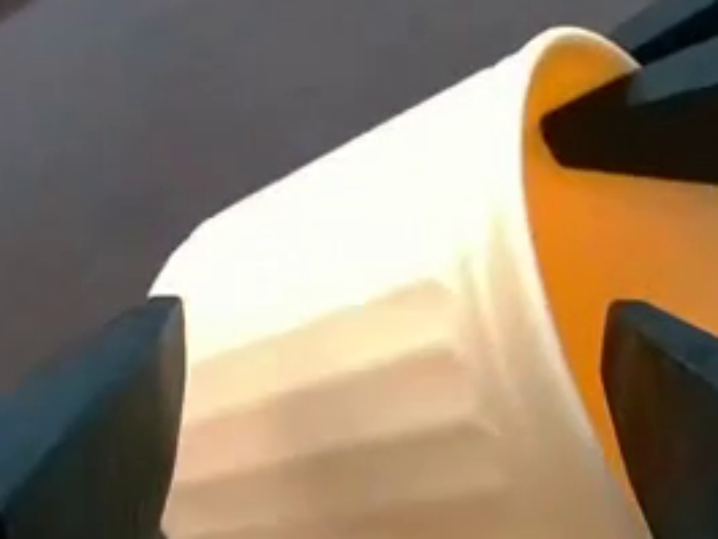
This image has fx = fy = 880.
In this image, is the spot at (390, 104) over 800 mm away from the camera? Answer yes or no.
no
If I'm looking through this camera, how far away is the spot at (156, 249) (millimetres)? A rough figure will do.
The spot at (156, 249) appears at a camera distance of 323 mm.
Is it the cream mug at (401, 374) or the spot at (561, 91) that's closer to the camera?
In the depth comparison of the cream mug at (401, 374) and the spot at (561, 91), the closer one is the cream mug at (401, 374).
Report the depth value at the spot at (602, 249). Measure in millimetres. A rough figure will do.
The spot at (602, 249) has a depth from the camera of 165 mm.
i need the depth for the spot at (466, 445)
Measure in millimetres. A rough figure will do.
The camera sees the spot at (466, 445) at a depth of 104 mm.
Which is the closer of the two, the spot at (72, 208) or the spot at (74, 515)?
Measured from the camera, the closer of the spot at (72, 208) and the spot at (74, 515) is the spot at (74, 515).
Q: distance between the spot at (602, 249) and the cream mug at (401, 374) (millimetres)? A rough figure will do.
The actual distance between the spot at (602, 249) and the cream mug at (401, 374) is close to 71 mm.
